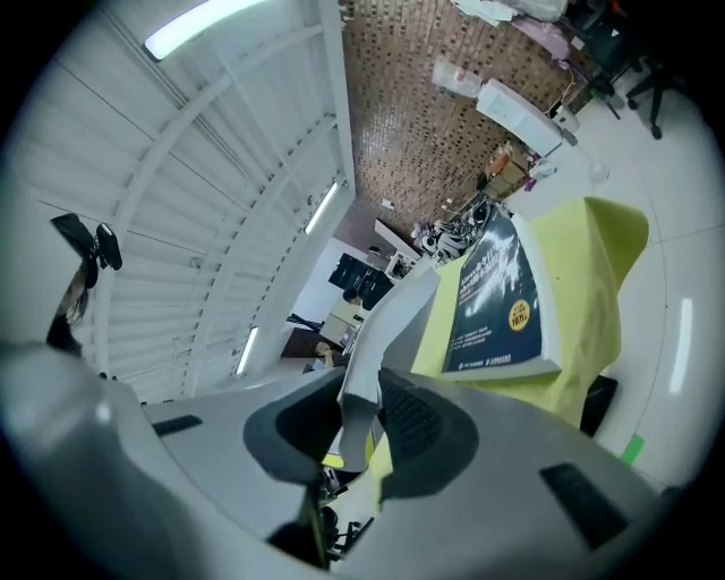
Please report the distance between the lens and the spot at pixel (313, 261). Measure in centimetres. It's about 429.9 cm away.
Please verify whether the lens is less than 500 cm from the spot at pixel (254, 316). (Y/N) Y
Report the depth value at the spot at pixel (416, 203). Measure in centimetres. Approximately 344.1 cm.
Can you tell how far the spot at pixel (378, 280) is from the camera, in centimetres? Maybe 206.0 cm.
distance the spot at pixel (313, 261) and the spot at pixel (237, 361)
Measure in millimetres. Just about 3287 mm.
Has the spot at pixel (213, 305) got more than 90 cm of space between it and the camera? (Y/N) Y
